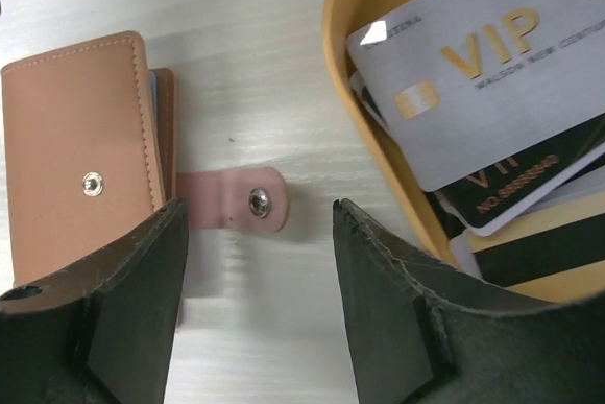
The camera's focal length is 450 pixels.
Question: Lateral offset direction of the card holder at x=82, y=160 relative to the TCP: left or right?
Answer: Left.

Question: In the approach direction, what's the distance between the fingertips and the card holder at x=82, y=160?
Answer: 2.2 cm.

